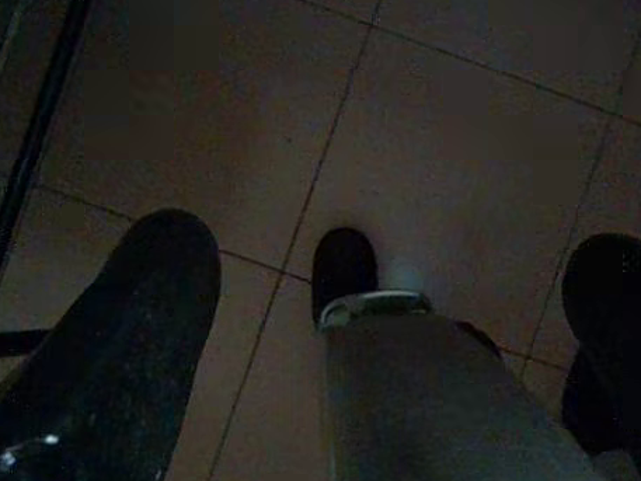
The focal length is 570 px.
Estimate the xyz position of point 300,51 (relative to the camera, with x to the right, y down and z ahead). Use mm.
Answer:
(-22, -212, 637)

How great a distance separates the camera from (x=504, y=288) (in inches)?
25.19

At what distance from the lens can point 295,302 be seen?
2.178 ft

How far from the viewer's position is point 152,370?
0.236 feet

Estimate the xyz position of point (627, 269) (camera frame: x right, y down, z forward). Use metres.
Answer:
(0.047, 0.005, 0.083)

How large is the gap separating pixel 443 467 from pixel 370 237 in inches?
20.72

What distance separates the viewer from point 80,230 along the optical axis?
2.161 ft

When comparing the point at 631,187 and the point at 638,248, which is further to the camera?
the point at 631,187

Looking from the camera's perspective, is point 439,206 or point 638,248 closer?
point 638,248

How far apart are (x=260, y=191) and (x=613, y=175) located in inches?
15.84

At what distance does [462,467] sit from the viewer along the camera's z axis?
13.1 centimetres

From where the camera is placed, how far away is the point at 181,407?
0.085 meters

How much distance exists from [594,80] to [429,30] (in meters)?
0.194

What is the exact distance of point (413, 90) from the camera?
63.9cm

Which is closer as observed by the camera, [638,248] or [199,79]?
[638,248]

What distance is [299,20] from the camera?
635 mm

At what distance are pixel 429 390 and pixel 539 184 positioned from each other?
53.0 cm

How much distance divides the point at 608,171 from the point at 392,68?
0.272 metres

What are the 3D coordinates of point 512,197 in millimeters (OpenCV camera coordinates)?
(218, -49, 633)

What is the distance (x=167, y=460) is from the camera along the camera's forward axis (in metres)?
0.080

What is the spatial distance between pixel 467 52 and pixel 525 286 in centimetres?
27.3
